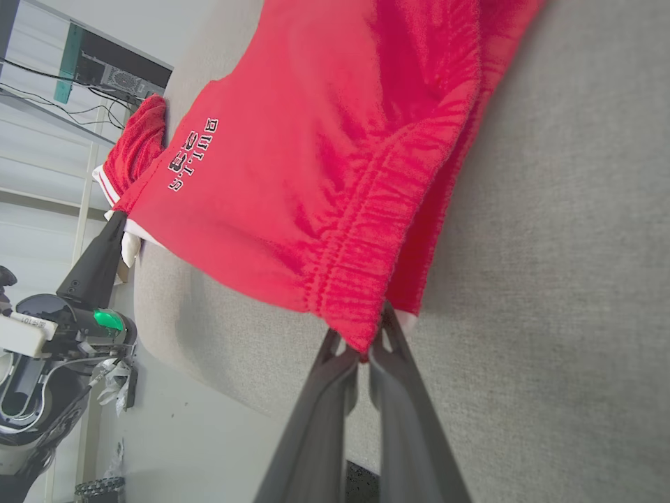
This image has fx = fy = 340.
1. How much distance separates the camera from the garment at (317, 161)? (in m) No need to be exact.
Approximately 0.16m.
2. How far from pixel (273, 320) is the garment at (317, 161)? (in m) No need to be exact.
It comes to 0.12m.
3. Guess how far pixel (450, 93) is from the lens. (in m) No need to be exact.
Roughly 0.13m.
